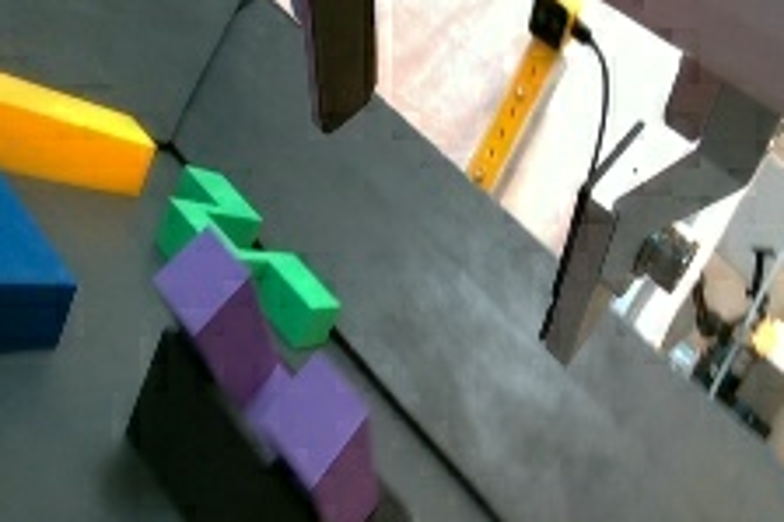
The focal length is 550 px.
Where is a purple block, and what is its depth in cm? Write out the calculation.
Position in the image: (211, 296)
Edges: (183, 251), (265, 377)
Span in pixels = √((265 − 183)² + (377 − 251)²) = 150 px
True span ≈ 6.6 cm
Distance from the camera = focal length × true span ÷ span in pixels = 550 × 6.6 ÷ 150 = 24.2 cm
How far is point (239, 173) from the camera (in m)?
0.56
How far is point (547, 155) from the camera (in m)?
0.62
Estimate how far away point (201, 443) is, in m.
0.25
